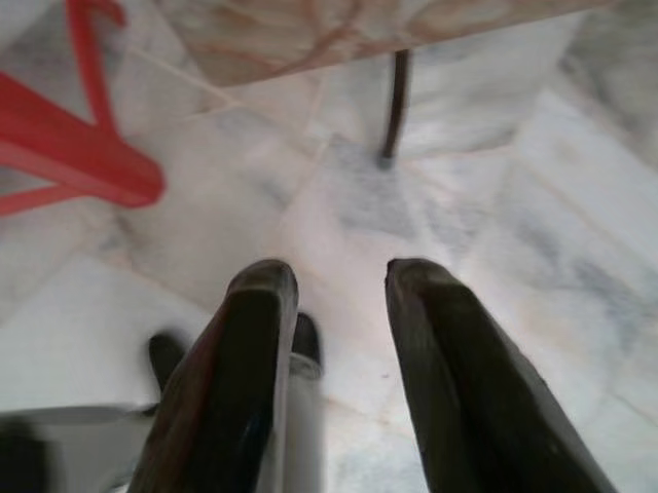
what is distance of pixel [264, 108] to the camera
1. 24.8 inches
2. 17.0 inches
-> 1
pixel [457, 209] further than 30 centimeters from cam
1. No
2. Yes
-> 2
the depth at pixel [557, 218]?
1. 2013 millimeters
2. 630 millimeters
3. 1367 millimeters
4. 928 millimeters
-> 2
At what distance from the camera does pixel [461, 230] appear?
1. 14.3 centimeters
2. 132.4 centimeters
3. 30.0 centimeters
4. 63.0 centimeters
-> 4
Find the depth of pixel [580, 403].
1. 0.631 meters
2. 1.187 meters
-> 1
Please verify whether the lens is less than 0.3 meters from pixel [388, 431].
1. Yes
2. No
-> 2
